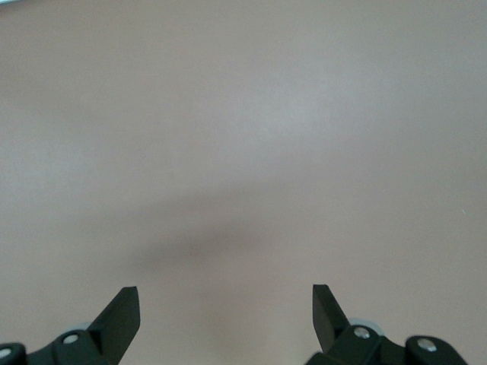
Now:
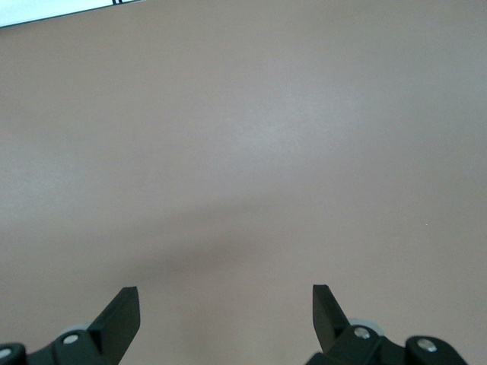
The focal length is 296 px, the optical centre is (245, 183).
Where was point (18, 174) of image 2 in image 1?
[39, 155]
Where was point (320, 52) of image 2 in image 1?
[356, 27]
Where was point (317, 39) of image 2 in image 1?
[354, 13]
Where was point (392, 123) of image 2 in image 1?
[431, 105]
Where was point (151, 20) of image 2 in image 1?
out of view
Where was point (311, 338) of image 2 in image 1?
hidden
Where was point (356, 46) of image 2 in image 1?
[396, 20]
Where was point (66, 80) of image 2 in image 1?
[87, 57]
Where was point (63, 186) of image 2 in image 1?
[84, 168]
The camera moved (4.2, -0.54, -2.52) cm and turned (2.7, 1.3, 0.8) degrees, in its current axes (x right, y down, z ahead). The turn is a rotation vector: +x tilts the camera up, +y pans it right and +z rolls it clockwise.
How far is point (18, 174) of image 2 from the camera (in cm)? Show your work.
In image 1: (39, 155)
Lens distortion: small
With the camera's turn undone = (39, 155) rotated by (-2.7, -1.3, -0.8) degrees = (29, 172)
Shift in x = 29 - 18 = 11 px
Pixels from centre = 29 - 245 = -216 px
Depth = (focal length × move right - pixels from centre × move ahead) / shift = (296 × 4.2 - (-216) × (-2.52)) / 11 = (1243.2 - 544.32) / 11 = 698.88 / 11 = 63.5 cm
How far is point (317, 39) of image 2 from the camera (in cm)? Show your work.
In image 1: (354, 13)
Lens distortion: small
With the camera's turn undone = (354, 13) rotated by (-2.7, -1.3, -0.8) degrees = (342, 31)
Shift in x = 342 - 317 = 25 px
Pixels from centre = 342 - 245 = 97 px
Depth = (focal length × move right - pixels from centre × move ahead) / shift = (296 × 4.2 - 97 × (-2.52)) / 25 = (1243.2 - (-244.44)) / 25 = 1487.64 / 25 = 59.5 cm
